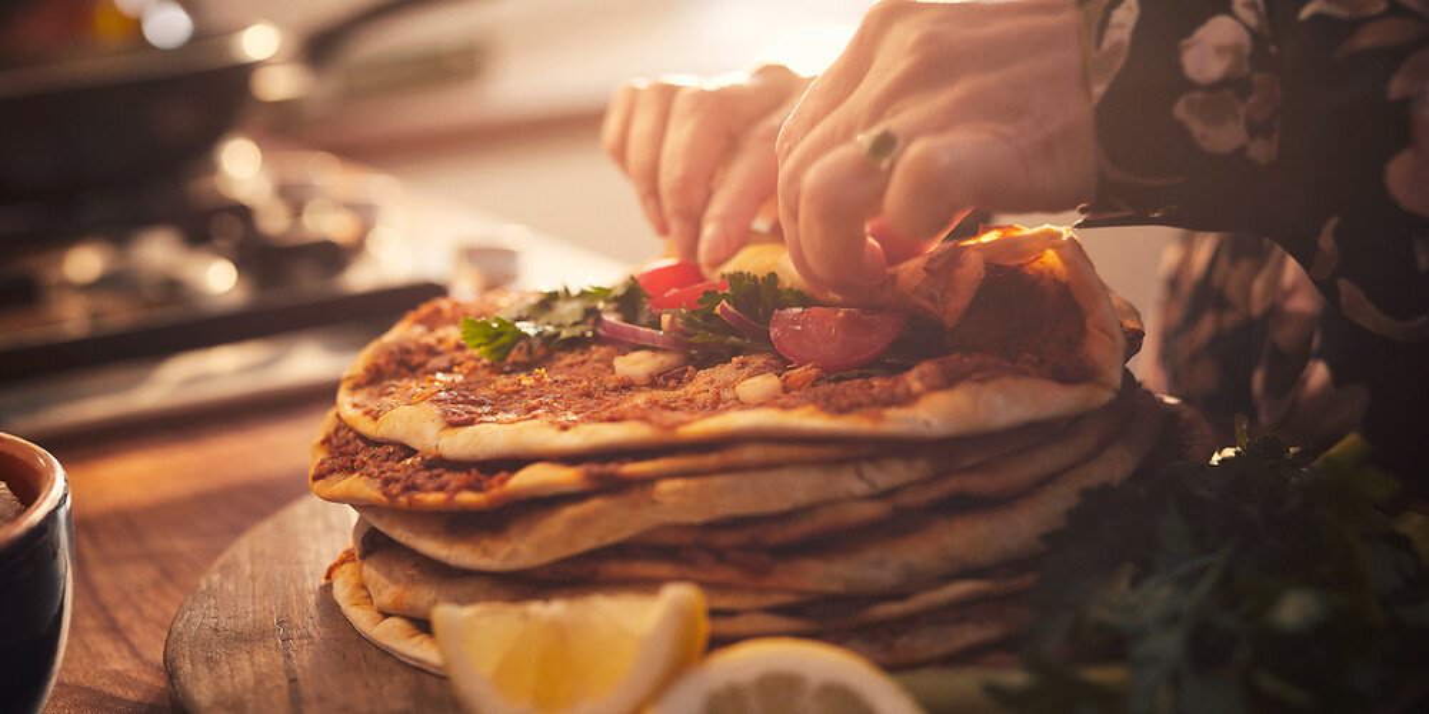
distant one of the stack of lahmacun, the sliced onion at (x=635, y=334):
sliced onion
the sliced onion at (x=635, y=334) span across (cm):
0.6
true length of the stack of lahmacun (cm):
24.9
the lahmacun flatbread at (x=589, y=410) overall length (cm):
23.6
